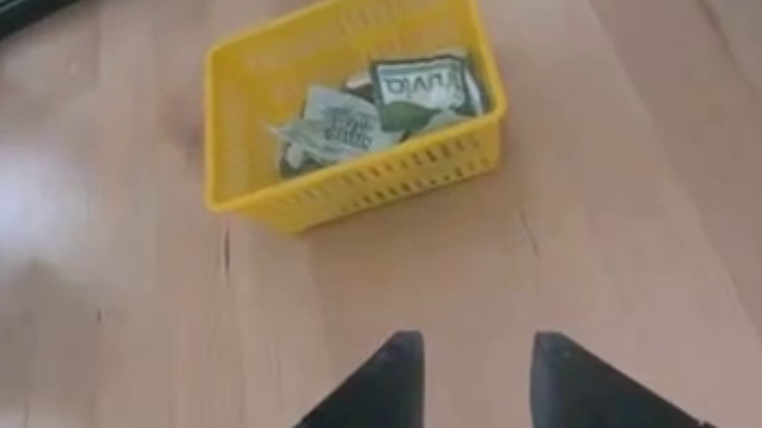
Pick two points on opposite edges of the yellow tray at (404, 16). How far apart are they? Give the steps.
Real size ≈ 11.5 cm
Edges: (312, 6), (375, 204)
Apparent size = sqrt((375 - 312)^2 + (204 - 6)^2) = 208 px
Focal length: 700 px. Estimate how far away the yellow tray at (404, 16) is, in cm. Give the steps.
Distance from the camera = focal length * real size / apparent size = 700 * 11.5 / 208 = 38.7 cm
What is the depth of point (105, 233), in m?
0.446
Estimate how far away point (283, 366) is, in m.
0.360
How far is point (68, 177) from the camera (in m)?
0.483
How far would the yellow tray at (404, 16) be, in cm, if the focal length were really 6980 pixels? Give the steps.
Distance from the camera = focal length * real size / apparent size = 6980 * 11.5 / 208 = 385.9 cm
